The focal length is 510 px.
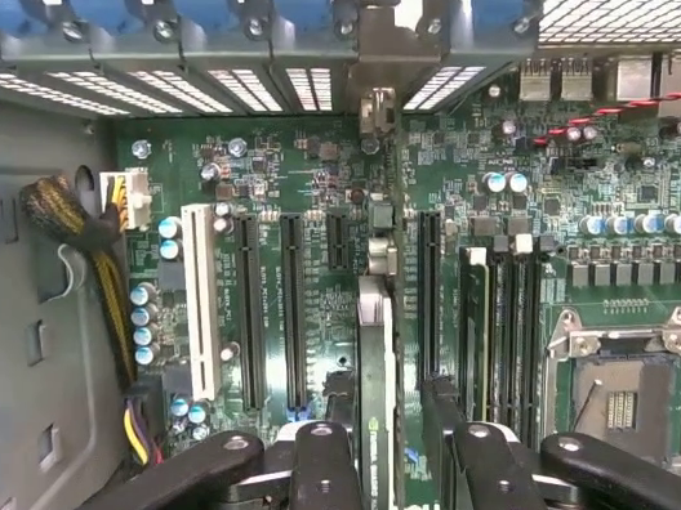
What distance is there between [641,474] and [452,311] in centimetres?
14.7

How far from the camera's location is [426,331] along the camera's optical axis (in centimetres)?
23.2

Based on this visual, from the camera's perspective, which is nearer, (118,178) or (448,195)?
(118,178)

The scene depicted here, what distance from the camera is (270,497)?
97 millimetres

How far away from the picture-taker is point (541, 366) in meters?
0.238

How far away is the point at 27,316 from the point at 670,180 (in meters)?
0.267

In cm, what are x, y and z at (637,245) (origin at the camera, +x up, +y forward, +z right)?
(0.4, 22.9, 13.8)

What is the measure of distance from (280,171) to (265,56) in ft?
0.357

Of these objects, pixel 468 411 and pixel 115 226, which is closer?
pixel 115 226

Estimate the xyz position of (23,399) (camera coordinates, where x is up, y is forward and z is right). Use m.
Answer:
(-0.047, 0.168, -0.102)

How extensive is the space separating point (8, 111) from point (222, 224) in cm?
8.7

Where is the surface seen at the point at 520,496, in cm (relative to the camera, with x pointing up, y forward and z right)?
(-3.8, 8.0, 2.9)

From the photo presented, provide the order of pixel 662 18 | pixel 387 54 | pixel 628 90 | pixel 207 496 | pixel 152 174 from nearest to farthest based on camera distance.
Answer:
pixel 207 496 → pixel 387 54 → pixel 662 18 → pixel 628 90 → pixel 152 174

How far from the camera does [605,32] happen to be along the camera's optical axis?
0.169 meters

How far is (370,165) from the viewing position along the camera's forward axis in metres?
0.225

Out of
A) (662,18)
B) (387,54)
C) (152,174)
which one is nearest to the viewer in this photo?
(387,54)

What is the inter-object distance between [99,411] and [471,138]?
19.8 cm

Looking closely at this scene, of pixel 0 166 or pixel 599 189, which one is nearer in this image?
pixel 0 166

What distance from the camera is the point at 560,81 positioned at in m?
0.206

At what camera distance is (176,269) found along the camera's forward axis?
0.225 meters

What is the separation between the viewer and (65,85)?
145mm

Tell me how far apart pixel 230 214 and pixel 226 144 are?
3.0cm

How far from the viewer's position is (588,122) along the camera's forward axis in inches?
8.63
